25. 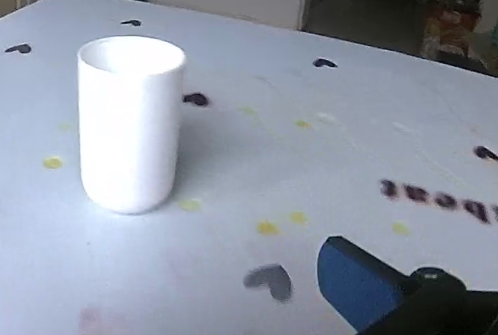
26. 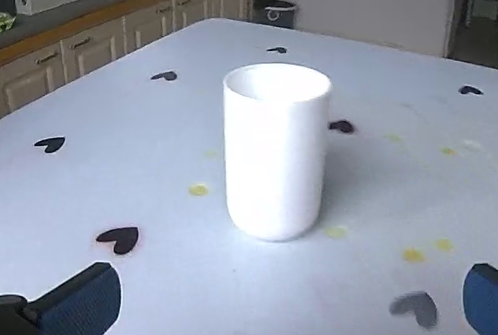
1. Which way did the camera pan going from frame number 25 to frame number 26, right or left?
Left
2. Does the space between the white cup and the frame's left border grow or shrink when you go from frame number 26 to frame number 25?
Shrink
